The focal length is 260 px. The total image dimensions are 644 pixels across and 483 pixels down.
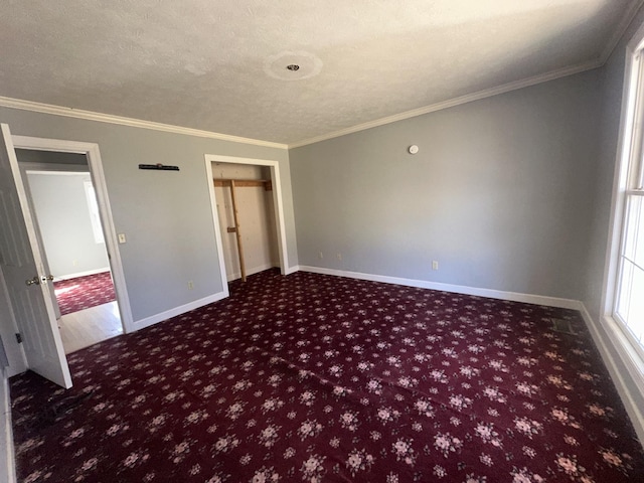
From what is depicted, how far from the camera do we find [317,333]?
289 cm

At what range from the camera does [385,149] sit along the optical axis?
13.1 ft

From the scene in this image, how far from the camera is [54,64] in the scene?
1868 millimetres

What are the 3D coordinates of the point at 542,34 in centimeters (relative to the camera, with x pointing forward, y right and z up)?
(199, 167, 157)

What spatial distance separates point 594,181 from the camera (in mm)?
2672

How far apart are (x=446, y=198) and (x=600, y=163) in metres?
1.45

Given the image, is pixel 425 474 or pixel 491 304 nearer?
pixel 425 474

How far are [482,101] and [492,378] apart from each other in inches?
119

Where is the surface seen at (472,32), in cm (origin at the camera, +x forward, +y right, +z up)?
(188, 108, 150)

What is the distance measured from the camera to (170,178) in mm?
3504

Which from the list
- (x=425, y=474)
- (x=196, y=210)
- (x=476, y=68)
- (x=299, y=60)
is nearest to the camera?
(x=425, y=474)

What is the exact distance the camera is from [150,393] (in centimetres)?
213

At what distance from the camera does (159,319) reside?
345 cm

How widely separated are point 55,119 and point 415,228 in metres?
4.39

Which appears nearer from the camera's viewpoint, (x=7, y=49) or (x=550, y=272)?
(x=7, y=49)

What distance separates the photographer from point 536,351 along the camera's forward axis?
2291mm

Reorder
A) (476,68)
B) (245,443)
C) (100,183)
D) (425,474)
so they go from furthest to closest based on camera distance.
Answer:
(100,183) → (476,68) → (245,443) → (425,474)

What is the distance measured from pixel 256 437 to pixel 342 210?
11.8ft

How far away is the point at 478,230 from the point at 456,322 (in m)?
1.27

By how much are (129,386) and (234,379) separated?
906mm

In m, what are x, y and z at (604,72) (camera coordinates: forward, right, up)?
(2.44, 2.62, 1.57)

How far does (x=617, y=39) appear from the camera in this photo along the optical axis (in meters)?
2.08
